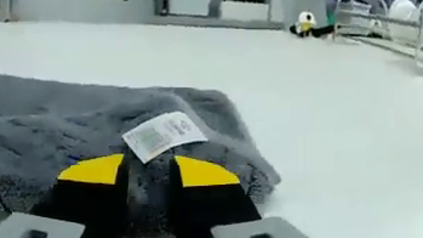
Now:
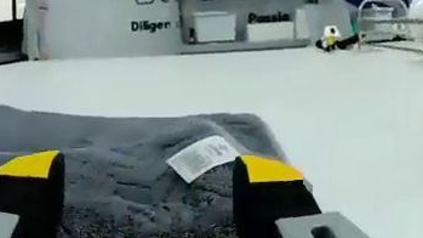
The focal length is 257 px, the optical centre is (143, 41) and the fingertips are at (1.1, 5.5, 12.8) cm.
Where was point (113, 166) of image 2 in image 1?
[65, 138]
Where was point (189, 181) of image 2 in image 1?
[145, 161]
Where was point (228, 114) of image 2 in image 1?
[193, 89]
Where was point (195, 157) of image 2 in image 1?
[153, 134]
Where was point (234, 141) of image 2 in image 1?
[198, 118]
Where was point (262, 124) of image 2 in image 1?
[228, 102]
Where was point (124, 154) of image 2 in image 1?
[79, 125]
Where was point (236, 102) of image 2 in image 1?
[203, 78]
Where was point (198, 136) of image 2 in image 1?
[159, 110]
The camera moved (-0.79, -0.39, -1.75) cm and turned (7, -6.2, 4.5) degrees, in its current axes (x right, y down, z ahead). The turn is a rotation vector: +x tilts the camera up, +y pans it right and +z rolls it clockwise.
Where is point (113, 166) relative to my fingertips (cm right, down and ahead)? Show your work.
Same point in image 1: (65, 138)
Lens distortion: too large to triangulate
Depth: about 19.2 cm
Right of the camera: about -2.5 cm
Down from the camera: about 10.3 cm
Offset = (right, down, depth) - fingertips = (-2.5, 10.3, 19.2) - (1.1, 5.5, 12.8) = (-3.6, 4.8, 6.4) cm
Is that point where the fingertips would close? no
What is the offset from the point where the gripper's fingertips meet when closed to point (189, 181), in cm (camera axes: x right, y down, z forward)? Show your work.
Same point in image 1: (145, 161)
Lens distortion: too large to triangulate
Depth: about 14.3 cm
Right of the camera: about 2.9 cm
Down from the camera: about 8.8 cm
Offset = (right, down, depth) - fingertips = (2.9, 8.8, 14.3) - (1.1, 5.5, 12.8) = (1.8, 3.3, 1.5) cm
Is that point where the fingertips would close? no
